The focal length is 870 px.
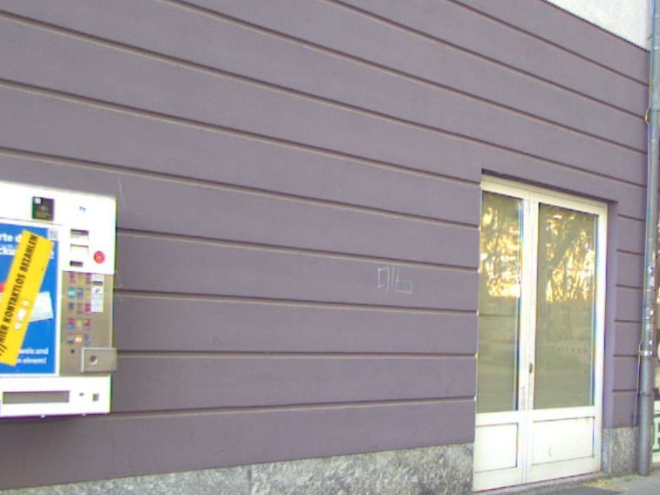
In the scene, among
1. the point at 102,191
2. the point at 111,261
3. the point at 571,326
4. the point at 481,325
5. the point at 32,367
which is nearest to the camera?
the point at 32,367

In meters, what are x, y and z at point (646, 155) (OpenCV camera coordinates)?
(2.99, -0.83, 8.12)

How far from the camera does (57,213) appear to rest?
4.14 meters

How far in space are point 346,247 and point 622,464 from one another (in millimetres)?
3817

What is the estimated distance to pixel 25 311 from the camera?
4.04 m

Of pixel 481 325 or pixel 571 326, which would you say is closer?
pixel 481 325

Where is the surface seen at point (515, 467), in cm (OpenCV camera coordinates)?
(152, 172, 686)

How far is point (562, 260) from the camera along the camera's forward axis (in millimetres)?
7497

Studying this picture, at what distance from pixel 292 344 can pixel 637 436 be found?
4.22 metres

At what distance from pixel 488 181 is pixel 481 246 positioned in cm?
48

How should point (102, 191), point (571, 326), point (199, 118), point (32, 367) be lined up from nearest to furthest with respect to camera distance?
1. point (32, 367)
2. point (102, 191)
3. point (199, 118)
4. point (571, 326)

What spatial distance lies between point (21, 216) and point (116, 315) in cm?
76

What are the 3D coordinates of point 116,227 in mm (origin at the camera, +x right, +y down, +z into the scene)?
(-1046, -83, 4356)

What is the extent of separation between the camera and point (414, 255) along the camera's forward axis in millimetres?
6045

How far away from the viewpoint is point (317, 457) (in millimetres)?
5404

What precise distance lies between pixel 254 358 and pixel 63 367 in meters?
1.34

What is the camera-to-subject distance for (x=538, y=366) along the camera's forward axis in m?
7.22

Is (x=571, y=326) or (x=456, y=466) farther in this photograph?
(x=571, y=326)

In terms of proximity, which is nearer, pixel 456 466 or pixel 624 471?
pixel 456 466

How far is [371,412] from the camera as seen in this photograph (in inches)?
225

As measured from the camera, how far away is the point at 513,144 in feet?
22.5

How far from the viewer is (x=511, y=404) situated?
272 inches

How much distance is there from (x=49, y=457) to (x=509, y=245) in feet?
13.3
